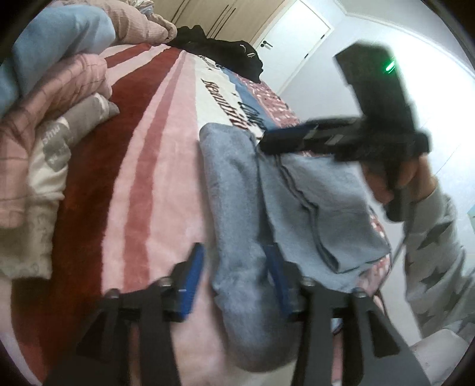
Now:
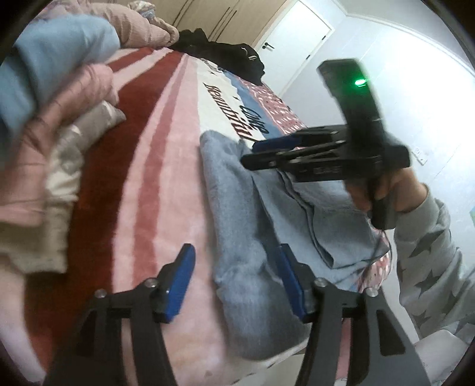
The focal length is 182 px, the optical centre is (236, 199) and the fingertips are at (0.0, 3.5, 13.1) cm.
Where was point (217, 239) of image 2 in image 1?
[217, 242]
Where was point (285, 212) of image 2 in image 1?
[287, 213]
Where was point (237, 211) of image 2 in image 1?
[239, 211]
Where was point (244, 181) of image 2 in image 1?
[248, 178]
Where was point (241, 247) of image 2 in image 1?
[242, 251]
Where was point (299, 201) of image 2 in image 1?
[303, 201]
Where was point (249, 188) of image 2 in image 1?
[253, 186]
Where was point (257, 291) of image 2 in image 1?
[259, 298]
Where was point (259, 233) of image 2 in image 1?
[260, 236]
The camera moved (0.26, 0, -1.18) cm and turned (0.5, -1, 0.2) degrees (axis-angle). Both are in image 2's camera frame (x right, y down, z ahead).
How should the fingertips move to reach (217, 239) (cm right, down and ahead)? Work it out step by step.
Same point in image 1: (217, 242)
Lens distortion: small
Without the rotation = (217, 242) rotated by (-0.5, 1, -0.2) degrees = (220, 244)
Parallax in y = 244 − 239 = 5 px, too small to triangulate
Estimated depth ≈ 13.2 cm
Right of the camera = (x − centre x) × depth ÷ focal length = (217 − 236) × 13.2 ÷ 182 = -1.4 cm
Down from the camera = (y − centre y) × depth ÷ focal length = (239 − 199) × 13.2 ÷ 182 = 2.9 cm
From the fingertips = (right, down, depth) − fingertips = (-1.4, 2.9, 13.2) − (0.0, 3.5, 13.1) = (-1.4, -0.6, 0.1) cm
Between the fingers? yes
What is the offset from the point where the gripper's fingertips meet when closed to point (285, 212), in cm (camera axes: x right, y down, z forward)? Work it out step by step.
Same point in image 1: (287, 213)
Lens distortion: small
Without the rotation = (287, 213) rotated by (-0.5, 1, -0.2) degrees = (291, 214)
Parallax in x = 291 − 285 = 6 px, too small to triangulate
Estimated depth ≈ 17.0 cm
Right of the camera = (x − centre x) × depth ÷ focal length = (285 − 236) × 17.0 ÷ 182 = 4.6 cm
Down from the camera = (y − centre y) × depth ÷ focal length = (212 − 199) × 17.0 ÷ 182 = 1.2 cm
From the fingertips = (right, down, depth) − fingertips = (4.6, 1.2, 17.0) − (0.0, 3.5, 13.1) = (4.6, -2.3, 3.9) cm
Between the fingers? no
